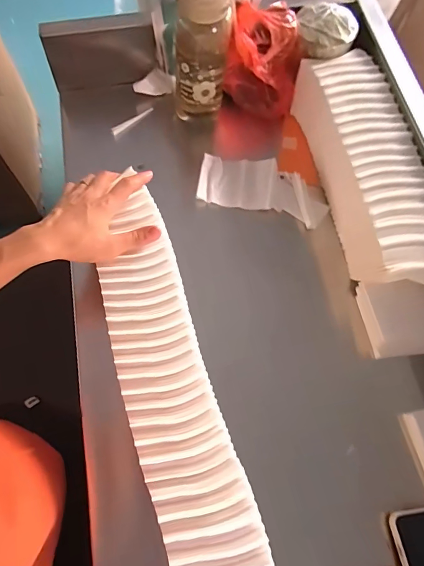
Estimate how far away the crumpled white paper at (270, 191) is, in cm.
58.5
